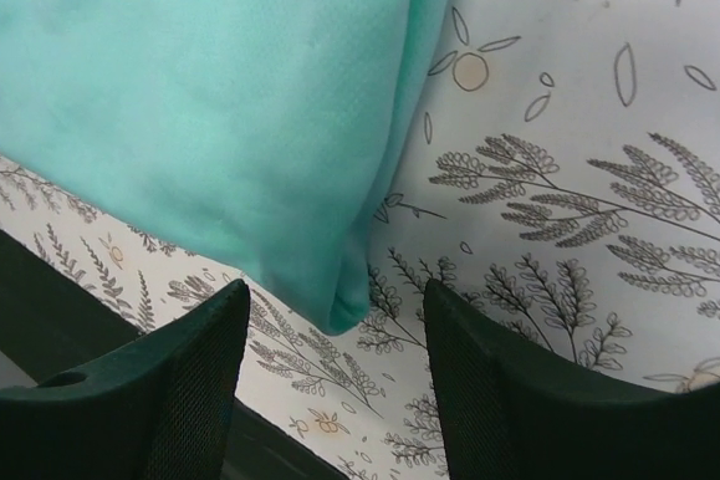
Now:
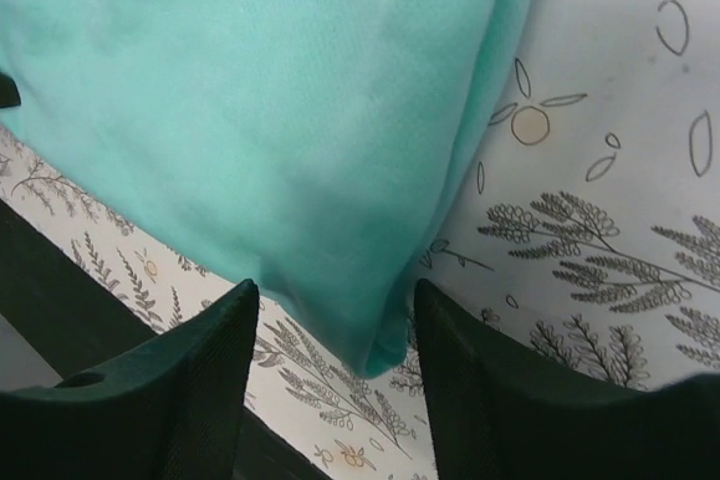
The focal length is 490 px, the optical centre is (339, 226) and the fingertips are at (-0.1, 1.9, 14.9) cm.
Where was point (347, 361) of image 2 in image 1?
[312, 319]
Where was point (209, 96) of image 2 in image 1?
[162, 63]
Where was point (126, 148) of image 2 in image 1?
[81, 126]
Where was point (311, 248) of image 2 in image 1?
[267, 203]
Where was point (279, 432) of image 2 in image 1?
[254, 408]
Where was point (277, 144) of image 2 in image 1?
[227, 103]
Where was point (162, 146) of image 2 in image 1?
[117, 118]
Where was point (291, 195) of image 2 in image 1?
[244, 152]
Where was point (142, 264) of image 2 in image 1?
[107, 250]
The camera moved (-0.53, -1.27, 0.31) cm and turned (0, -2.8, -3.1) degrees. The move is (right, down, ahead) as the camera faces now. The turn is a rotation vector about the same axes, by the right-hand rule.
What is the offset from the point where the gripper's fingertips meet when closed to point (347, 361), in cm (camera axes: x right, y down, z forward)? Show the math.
Same point in image 1: (312, 319)
Lens distortion: small
Without the rotation = (312, 319) rotated by (0, 2.8, 3.1) degrees = (331, 318)
Parallax in y = 318 - 361 = -43 px
Pixels from centre = 318 - 226 = 92 px
Depth = (focal length × move down - pixels from centre × move ahead) / parallax = (490 × (-1.27) - 92 × 0.31) / (-43) = (-622.3 - 28.52) / (-43) = -650.82 / (-43) = 15.1 cm
Right of the camera = (x - centre x) × depth / focal length = (347 - 339) × 15.1 / 490 = 0.2 cm
Down from the camera = (y - centre y) × depth / focal length = (361 - 226) × 15.1 / 490 = 4.2 cm
From the fingertips = (right, down, depth) - fingertips = (0.2, 4.2, 15.1) - (-0.1, 1.9, 14.9) = (0.3, 2.3, 0.2) cm
Between the fingers? maybe
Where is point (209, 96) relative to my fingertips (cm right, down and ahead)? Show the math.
Same point in image 1: (162, 63)
Lens distortion: small
Without the rotation = (162, 63) rotated by (0, 2.8, 3.1) degrees = (197, 57)
Parallax in y = 57 - 96 = -39 px
Pixels from centre = 57 - 226 = -169 px
Depth = (focal length × move down - pixels from centre × move ahead) / parallax = (490 × (-1.27) - (-169) × 0.31) / (-39) = (-622.3 - (-52.39)) / (-39) = -569.91 / (-39) = 14.6 cm
Right of the camera = (x - centre x) × depth / focal length = (209 - 339) × 14.6 / 490 = -3.9 cm
Down from the camera = (y - centre y) × depth / focal length = (96 - 226) × 14.6 / 490 = -3.9 cm
From the fingertips = (right, down, depth) - fingertips = (-3.9, -3.9, 14.6) - (-0.1, 1.9, 14.9) = (-3.8, -5.8, -0.3) cm
Between the fingers? no
